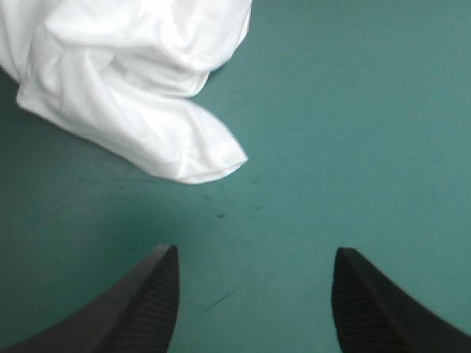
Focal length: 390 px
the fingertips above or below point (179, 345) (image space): above
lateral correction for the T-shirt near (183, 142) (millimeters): left: 57
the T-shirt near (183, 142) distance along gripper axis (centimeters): 19.4
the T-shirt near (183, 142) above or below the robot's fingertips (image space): above
